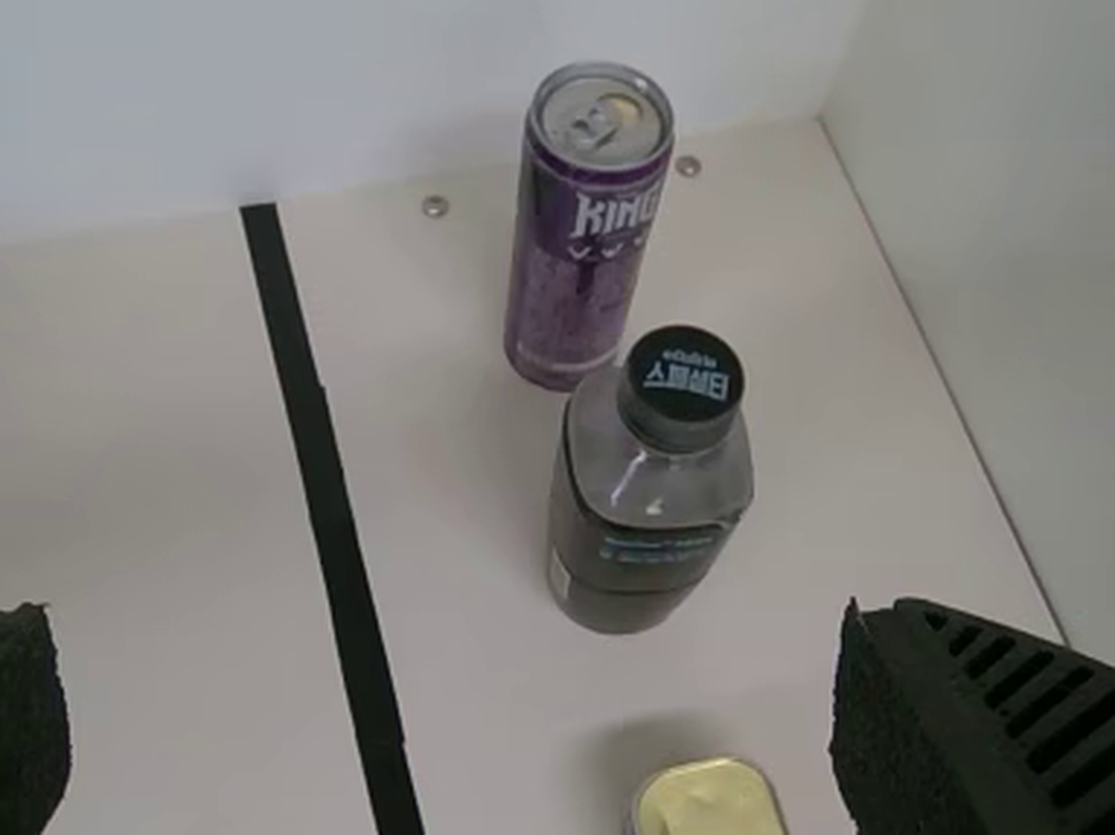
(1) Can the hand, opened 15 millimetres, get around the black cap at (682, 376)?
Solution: no
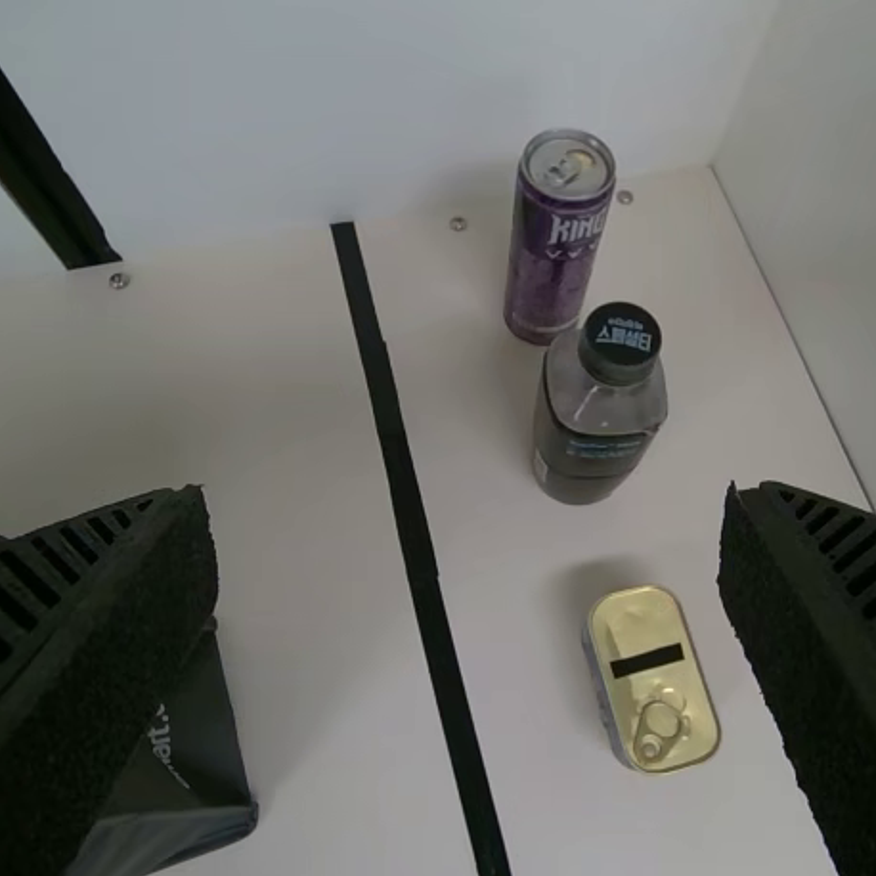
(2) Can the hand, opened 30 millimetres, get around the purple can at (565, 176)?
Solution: no
